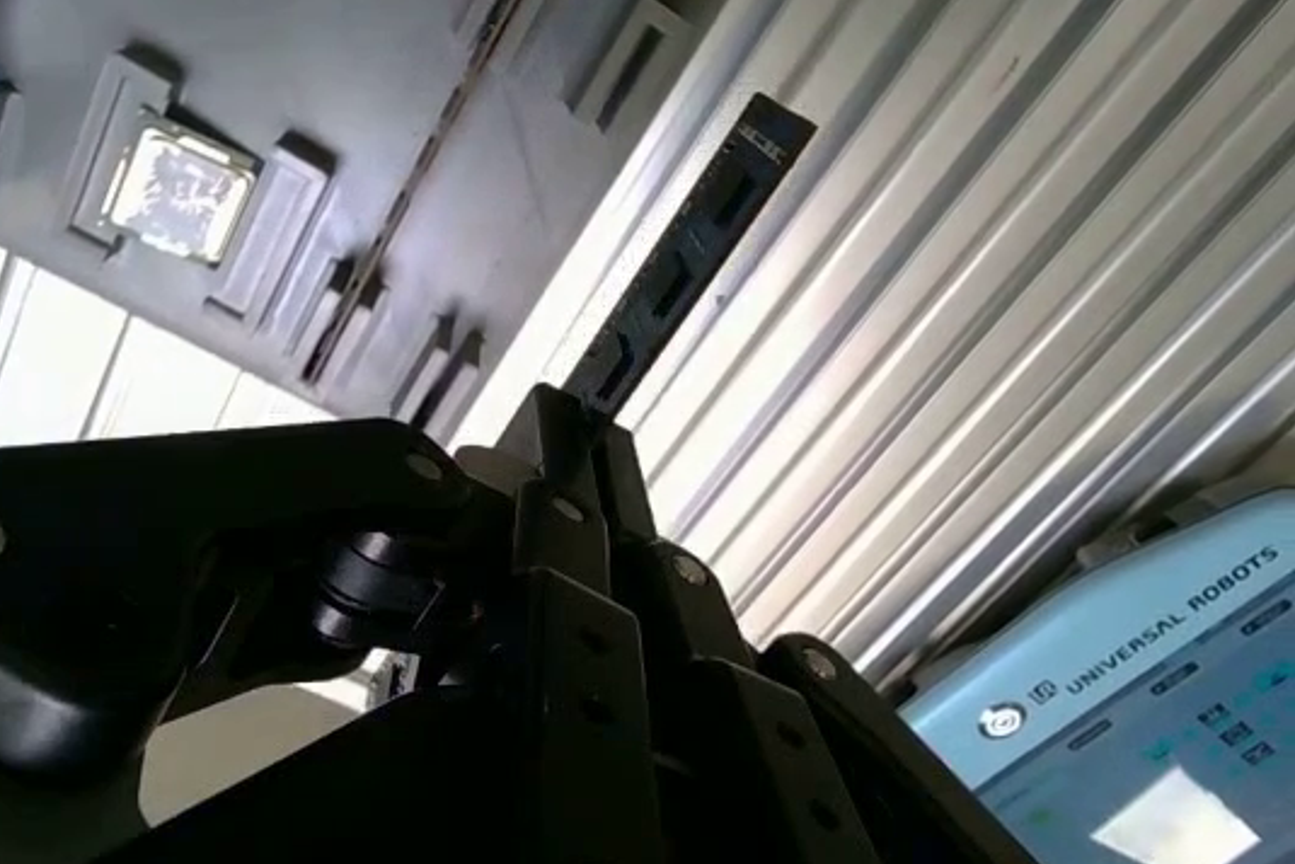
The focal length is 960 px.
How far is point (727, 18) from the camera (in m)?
0.266
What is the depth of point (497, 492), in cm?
11.6
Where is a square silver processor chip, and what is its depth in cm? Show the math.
Location: (177, 197)
Edges: (153, 248), (206, 138)
Apparent size = √((206 - 153)² + (248 - 138)²) = 122 px
True size ≈ 3.6 cm
Distance = focal length × true size / apparent size = 960 × 3.6 / 122 = 28.3 cm
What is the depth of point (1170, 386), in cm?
32.3
